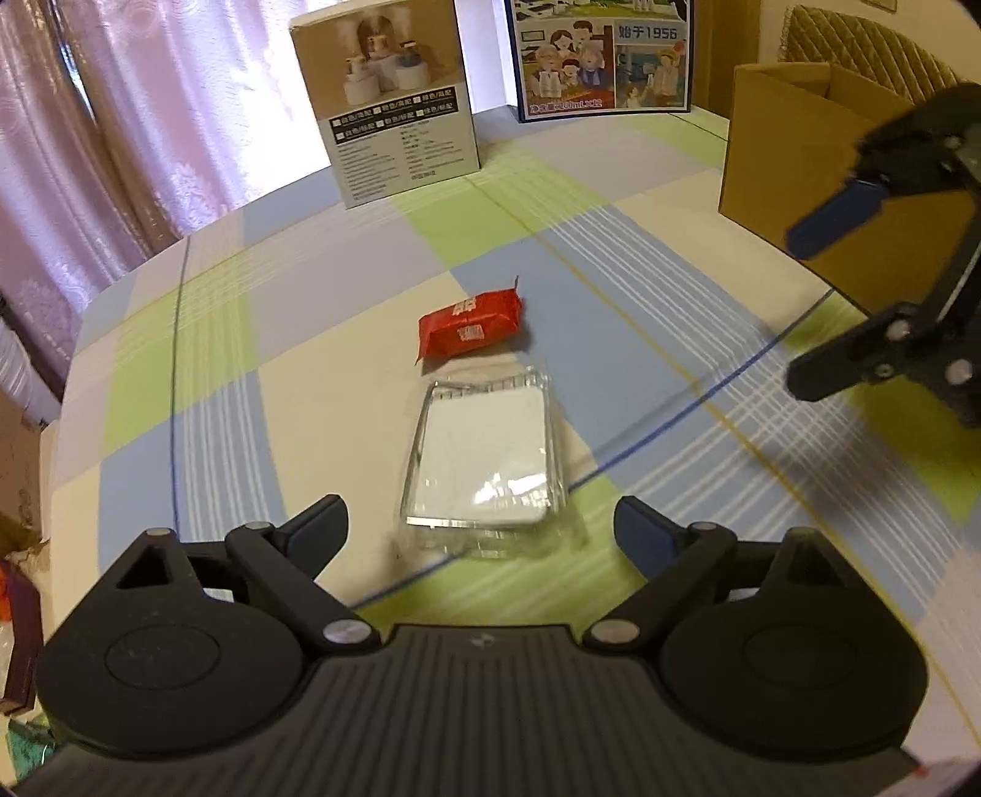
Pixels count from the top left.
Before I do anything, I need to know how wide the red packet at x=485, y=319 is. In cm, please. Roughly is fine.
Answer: 3 centimeters
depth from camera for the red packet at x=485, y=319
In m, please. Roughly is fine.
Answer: 0.23 meters
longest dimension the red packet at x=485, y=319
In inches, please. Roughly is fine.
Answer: 2 inches
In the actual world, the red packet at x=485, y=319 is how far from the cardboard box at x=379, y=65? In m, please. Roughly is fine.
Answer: 0.24 meters
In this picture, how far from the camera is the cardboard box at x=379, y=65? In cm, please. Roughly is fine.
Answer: 29 centimeters
